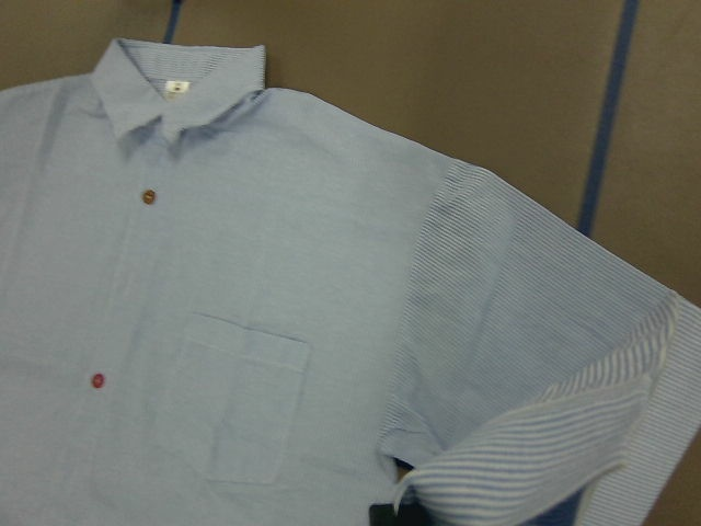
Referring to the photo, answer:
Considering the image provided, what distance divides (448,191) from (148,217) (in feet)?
0.881

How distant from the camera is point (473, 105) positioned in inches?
15.56

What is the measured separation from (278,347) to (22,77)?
1.399 ft

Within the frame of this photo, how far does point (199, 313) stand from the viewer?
1.389 ft

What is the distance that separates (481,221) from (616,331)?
0.380 ft

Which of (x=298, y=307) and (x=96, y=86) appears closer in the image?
(x=298, y=307)

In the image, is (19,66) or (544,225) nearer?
(544,225)

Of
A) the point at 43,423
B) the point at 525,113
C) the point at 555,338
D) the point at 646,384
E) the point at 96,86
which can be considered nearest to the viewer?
the point at 646,384

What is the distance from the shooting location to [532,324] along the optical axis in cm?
35.4

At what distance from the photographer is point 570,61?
0.380 m

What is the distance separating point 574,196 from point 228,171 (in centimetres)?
28.2

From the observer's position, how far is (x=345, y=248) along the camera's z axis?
399 millimetres

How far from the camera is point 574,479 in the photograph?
20.1cm

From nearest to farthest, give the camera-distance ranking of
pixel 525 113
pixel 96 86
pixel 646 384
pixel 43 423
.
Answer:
pixel 646 384, pixel 525 113, pixel 43 423, pixel 96 86

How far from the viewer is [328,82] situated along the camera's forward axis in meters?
0.436

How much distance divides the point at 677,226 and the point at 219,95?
1.224 ft

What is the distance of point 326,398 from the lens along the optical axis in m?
0.377

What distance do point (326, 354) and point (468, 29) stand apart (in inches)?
11.12

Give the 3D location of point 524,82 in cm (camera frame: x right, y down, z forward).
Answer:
(13.2, -13.7, 38.7)

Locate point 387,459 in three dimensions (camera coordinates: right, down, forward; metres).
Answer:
(0.025, 0.141, 0.360)

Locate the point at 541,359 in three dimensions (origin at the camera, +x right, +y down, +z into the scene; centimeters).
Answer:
(13.0, 6.8, 34.8)

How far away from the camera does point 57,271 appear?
0.476m

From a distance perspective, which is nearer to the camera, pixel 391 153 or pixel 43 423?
pixel 391 153
